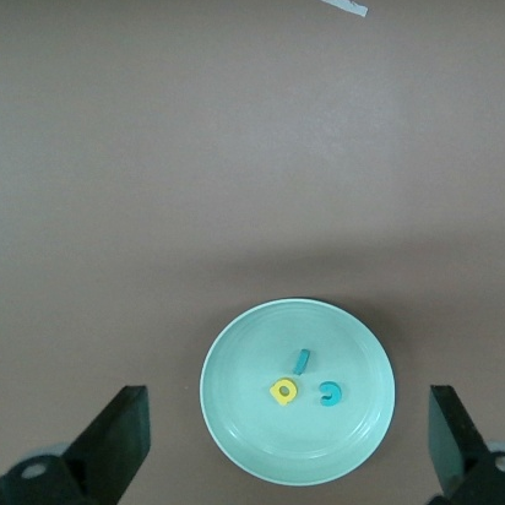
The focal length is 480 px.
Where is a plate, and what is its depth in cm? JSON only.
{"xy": [304, 443], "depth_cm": 50.5}
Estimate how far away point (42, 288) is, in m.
0.505
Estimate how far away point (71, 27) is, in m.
0.483
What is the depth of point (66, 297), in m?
0.505
